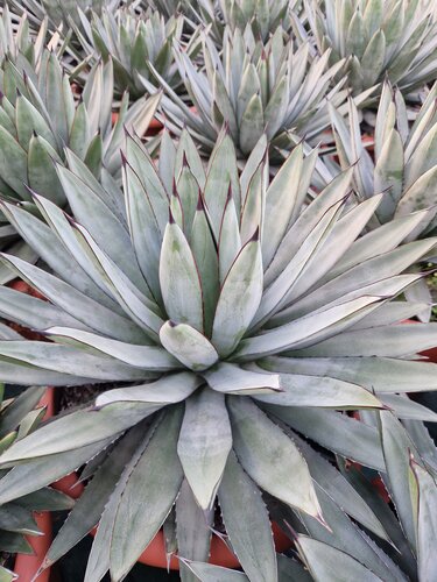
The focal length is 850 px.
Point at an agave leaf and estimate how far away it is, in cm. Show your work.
Location: (93, 497)
Opposite edges: (44, 568), (141, 424)
Size in pixels = √((141 - 44)² + (568 - 424)²) = 174 px
Actual size ≈ 18.2 cm
Distance = focal length · actual size / size in pixels = 850 · 18.2 / 174 = 88.9 cm
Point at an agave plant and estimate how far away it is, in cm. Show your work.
Location: (254, 92)
Opposite edges: (152, 90), (345, 90)
Size in pixels = 345 - 152 = 193 px
Actual size ≈ 31.8 cm
Distance = focal length · actual size / size in pixels = 850 · 31.8 / 193 = 140.1 cm
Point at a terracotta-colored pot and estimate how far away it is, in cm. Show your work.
Location: (215, 558)
Opposite edges: (93, 534), (291, 544)
Size in pixels = √((291 - 93)² + (544 - 534)²) = 198 px
Actual size ≈ 22.2 cm
Distance = focal length · actual size / size in pixels = 850 · 22.2 / 198 = 95.3 cm
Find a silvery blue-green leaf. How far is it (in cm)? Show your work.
Location: (143, 228)
Opposite edges: (128, 164), (157, 300)
Size in pixels = √((157 - 128)² + (300 - 164)²) = 139 px
Actual size ≈ 14.7 cm
Distance = focal length · actual size / size in pixels = 850 · 14.7 / 139 = 89.9 cm
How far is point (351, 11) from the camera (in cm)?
154.5
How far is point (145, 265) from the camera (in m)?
0.91
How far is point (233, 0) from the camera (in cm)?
166.7
